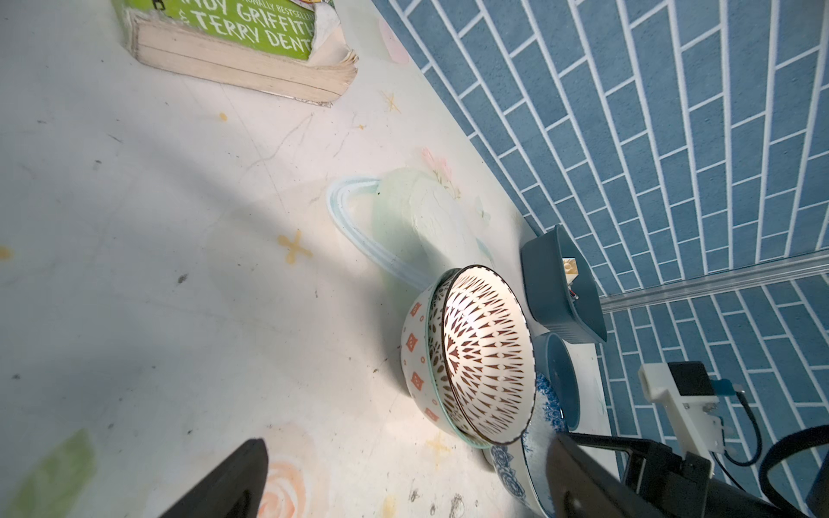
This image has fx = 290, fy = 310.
end effector to the patterned outer bowl at (488, 344) axial	13.6 cm
the patterned outer bowl at (488, 344) left/right from fingers	right by 7.1 cm
